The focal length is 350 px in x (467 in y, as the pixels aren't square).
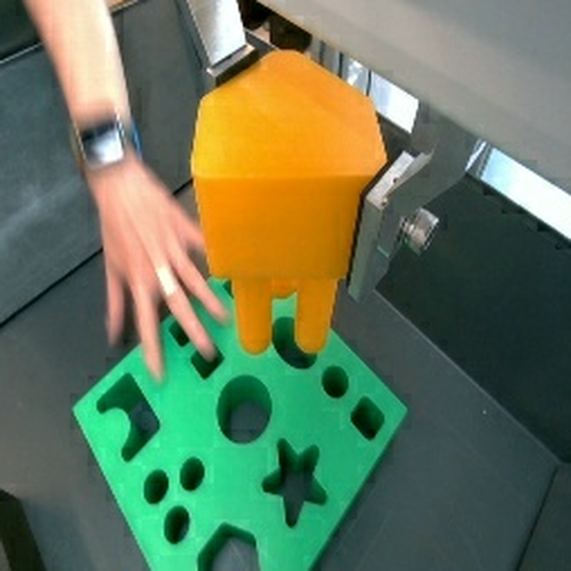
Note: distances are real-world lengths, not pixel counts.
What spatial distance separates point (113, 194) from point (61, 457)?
21.3 cm

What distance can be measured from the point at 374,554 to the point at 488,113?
334 millimetres

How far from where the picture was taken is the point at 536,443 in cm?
37.1

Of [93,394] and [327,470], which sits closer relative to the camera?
[327,470]

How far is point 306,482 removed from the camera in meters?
0.345

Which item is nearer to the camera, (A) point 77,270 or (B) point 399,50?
(B) point 399,50

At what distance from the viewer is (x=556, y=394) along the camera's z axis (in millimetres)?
342

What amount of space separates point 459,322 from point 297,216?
330 millimetres

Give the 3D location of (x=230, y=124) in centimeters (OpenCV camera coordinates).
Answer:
(-1.9, -4.2, 12.1)

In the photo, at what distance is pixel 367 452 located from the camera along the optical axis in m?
0.315

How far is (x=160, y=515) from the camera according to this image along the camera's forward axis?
0.289m

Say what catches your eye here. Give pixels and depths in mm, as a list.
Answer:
- board (338,459): 312 mm

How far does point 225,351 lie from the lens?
35.9cm

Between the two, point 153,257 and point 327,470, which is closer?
point 327,470

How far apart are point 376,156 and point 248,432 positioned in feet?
0.991

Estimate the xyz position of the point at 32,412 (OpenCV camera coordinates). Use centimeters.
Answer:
(-27.8, 10.5, 37.7)

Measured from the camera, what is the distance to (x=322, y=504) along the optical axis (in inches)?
12.50

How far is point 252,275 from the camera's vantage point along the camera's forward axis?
0.140m
